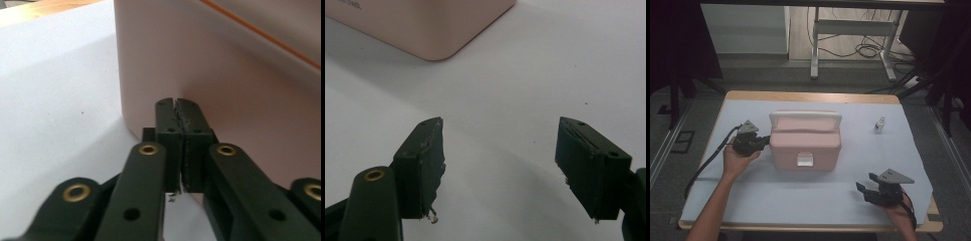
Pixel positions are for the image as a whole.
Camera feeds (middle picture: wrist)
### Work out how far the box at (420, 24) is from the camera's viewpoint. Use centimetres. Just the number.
15.4

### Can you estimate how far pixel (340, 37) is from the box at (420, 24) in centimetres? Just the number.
11.5

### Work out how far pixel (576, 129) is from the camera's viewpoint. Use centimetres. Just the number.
8.5

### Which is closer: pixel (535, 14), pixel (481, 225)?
pixel (481, 225)

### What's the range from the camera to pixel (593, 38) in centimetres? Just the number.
20.0

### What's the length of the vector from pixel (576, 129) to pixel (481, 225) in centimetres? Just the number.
6.5

